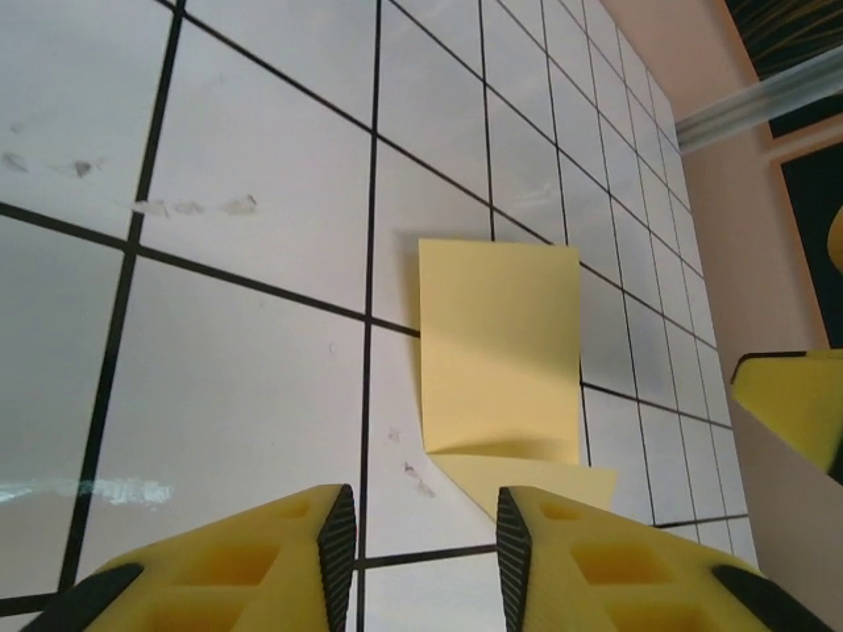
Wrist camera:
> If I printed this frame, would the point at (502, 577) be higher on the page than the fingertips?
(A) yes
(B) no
B
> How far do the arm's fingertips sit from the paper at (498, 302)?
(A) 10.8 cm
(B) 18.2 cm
B
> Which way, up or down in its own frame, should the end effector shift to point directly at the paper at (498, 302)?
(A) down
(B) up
A
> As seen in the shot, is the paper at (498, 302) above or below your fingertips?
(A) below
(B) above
B
